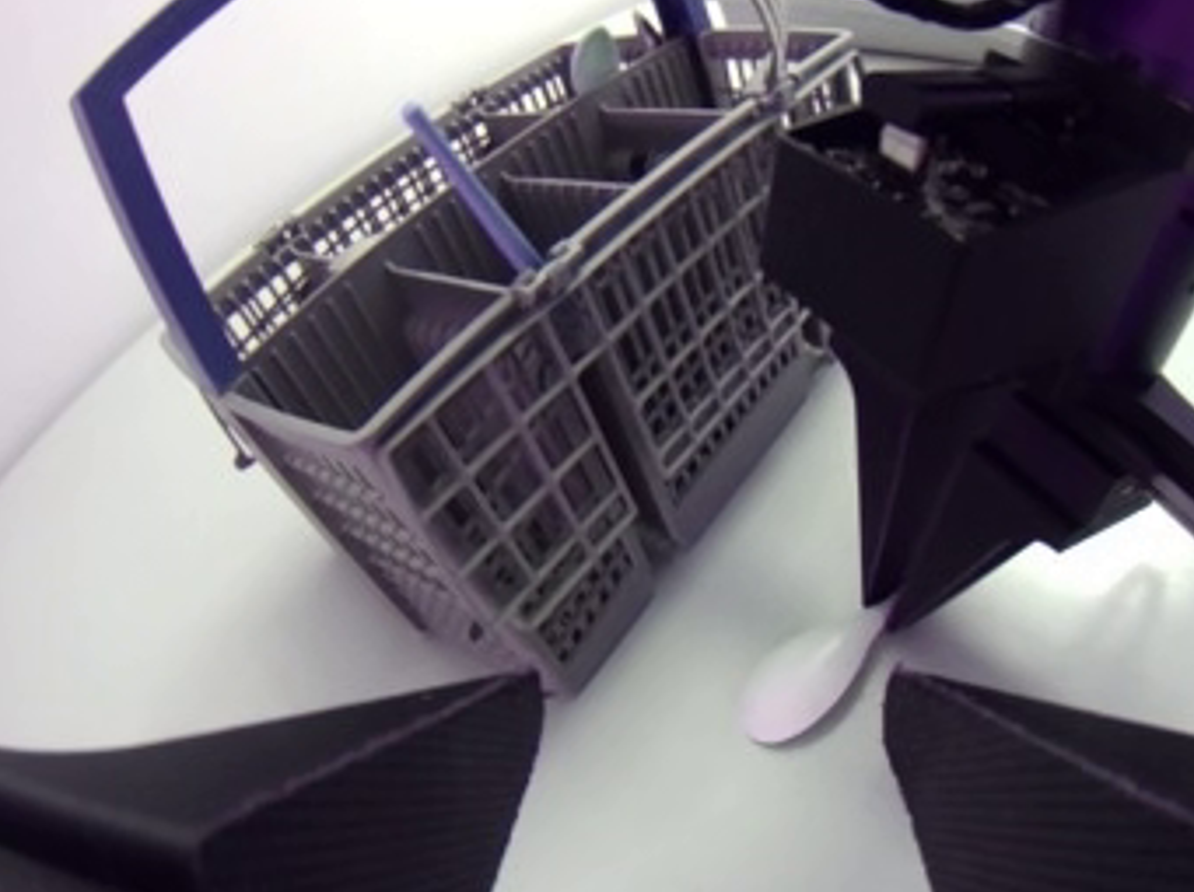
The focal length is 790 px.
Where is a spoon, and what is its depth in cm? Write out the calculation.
Position in the image: (814, 673)
Endpoints: (748, 737), (882, 603)
Size in pixels = √((882 − 748)² + (737 − 603)²) = 190 px
Physical size ≈ 5.5 cm
Depth = focal length × physical size ÷ size in pixels = 790 × 5.5 ÷ 190 = 22.9 cm
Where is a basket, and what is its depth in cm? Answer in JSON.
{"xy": [519, 344], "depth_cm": 16.9}
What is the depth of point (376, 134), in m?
0.675
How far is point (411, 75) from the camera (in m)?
0.677
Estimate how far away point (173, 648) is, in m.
0.289
